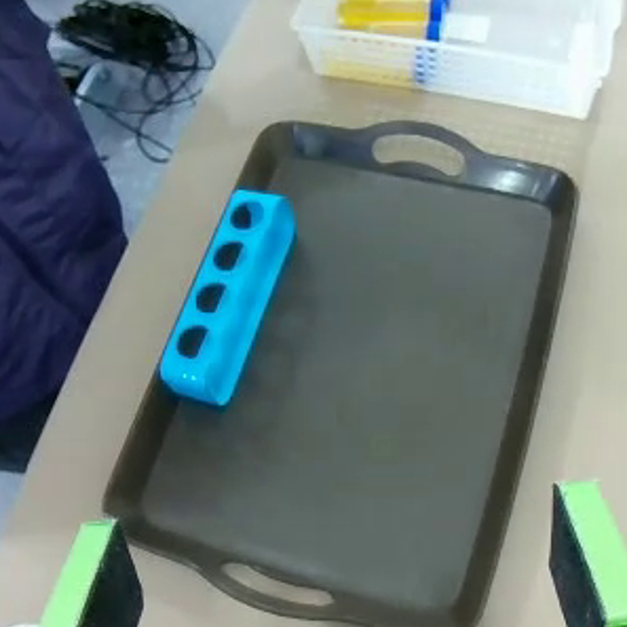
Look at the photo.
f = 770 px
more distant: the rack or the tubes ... tubes
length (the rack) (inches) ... 6.9
